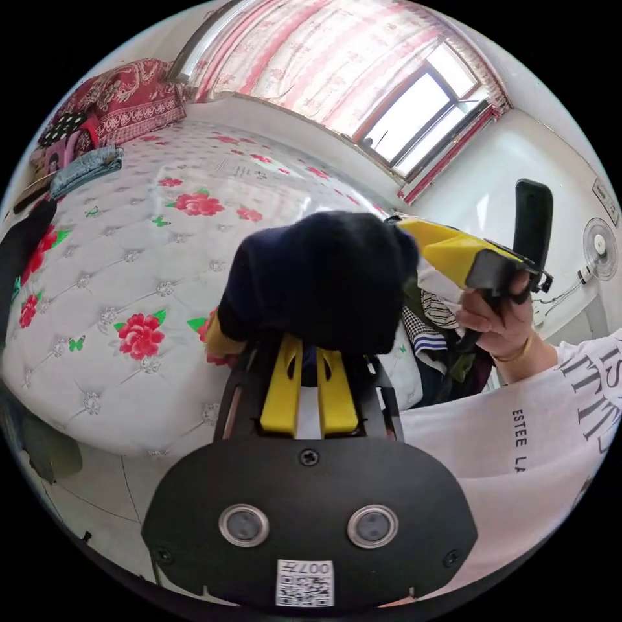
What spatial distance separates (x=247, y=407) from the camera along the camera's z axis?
65 millimetres

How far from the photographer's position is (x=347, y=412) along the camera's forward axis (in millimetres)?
66

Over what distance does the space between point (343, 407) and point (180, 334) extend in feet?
0.966

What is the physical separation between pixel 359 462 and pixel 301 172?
147.8cm

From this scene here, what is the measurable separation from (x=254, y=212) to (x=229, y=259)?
0.254 metres

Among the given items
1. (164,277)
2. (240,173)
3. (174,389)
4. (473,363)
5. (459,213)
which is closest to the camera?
(174,389)

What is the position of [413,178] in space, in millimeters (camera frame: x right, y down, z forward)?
(1018, -1396, 1376)

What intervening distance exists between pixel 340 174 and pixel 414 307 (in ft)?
5.888

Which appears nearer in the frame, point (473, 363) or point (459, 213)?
point (473, 363)

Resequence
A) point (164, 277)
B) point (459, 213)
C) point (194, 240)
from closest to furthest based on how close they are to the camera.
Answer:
point (164, 277) < point (194, 240) < point (459, 213)

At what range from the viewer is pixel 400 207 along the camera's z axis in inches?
79.83

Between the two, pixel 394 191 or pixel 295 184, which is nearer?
pixel 295 184

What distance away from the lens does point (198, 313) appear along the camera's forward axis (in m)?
0.285

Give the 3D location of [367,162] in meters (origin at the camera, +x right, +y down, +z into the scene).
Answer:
(0.581, -1.646, 1.507)

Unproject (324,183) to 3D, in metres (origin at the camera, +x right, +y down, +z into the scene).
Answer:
(0.087, -0.998, 1.161)

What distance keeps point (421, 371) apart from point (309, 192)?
101.4cm

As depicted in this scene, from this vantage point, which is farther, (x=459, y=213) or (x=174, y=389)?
(x=459, y=213)

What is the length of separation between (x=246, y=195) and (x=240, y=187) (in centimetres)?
7.2

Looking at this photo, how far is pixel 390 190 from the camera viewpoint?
1808 millimetres

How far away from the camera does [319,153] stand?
1.383 m

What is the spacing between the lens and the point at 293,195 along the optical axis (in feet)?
2.463

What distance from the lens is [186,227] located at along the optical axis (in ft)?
1.171

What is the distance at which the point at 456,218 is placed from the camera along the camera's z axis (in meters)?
1.510
